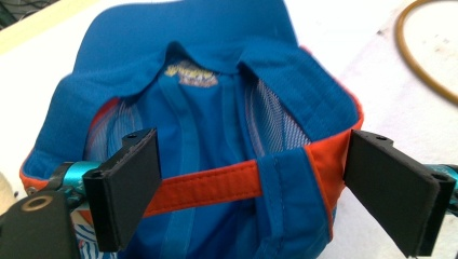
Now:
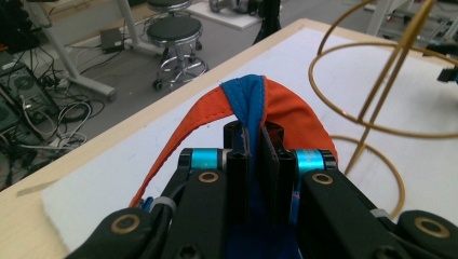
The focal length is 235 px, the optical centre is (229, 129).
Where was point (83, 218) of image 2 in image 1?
[33, 128]
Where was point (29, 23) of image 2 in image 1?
out of view
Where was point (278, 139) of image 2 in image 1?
on the gripper
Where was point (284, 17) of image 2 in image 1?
out of view
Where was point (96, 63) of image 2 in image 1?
out of view
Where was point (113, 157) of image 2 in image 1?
[79, 30]
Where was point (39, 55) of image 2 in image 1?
out of view
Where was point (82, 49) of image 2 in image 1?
out of view
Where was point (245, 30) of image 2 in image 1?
out of view
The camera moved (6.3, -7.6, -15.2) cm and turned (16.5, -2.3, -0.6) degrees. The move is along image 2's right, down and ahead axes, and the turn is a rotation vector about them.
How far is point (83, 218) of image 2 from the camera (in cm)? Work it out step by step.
Match in image 1: (33, 128)
Lens distortion: small
Without the rotation = (33, 128) rotated by (-16.5, 2.3, 0.6) degrees = (41, 194)
Disparity in x = 41 − 83 = -42 px
Pixels from centre = 41 − 229 = -188 px
Depth = (focal length × move right − pixels from centre × move ahead) / disparity = (235 × 6.3 − (-188) × (-15.2)) / (-42) = (1480.5 − 2857.6) / (-42) = -1377.1 / (-42) = 32.8 cm
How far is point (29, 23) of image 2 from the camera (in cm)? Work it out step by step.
Match in image 1: out of view, so can't triangulate
Estimated depth ≈ 204.3 cm
